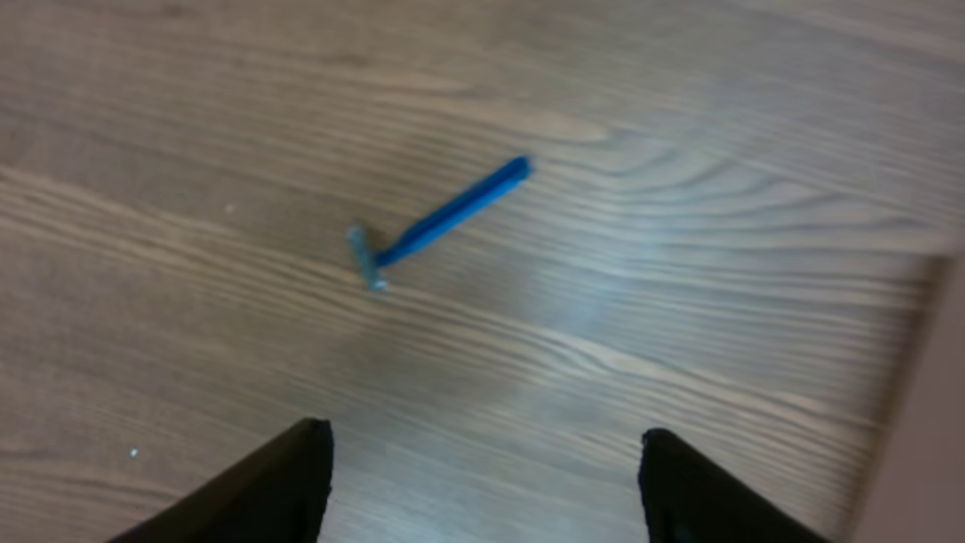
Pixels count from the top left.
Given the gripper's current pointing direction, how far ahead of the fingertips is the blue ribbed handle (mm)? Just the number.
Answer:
202
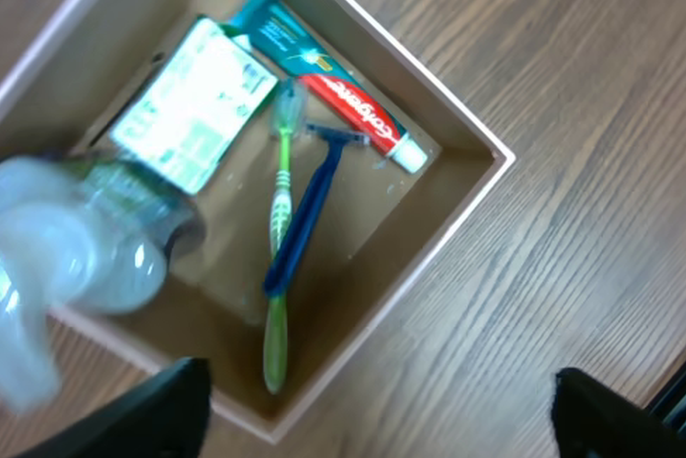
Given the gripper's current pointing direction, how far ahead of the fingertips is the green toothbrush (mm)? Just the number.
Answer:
207
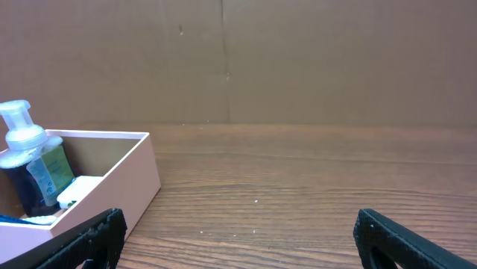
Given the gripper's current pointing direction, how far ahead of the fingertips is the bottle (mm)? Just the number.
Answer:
208
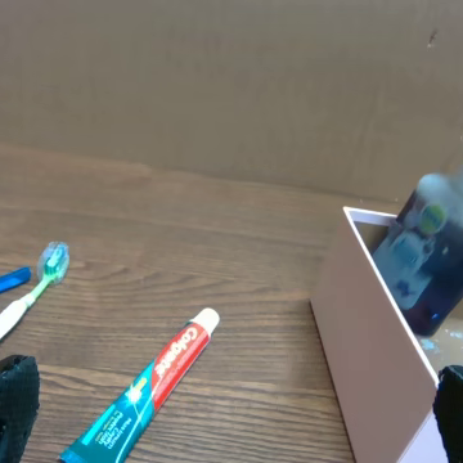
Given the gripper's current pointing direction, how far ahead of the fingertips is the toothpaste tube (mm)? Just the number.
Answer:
93
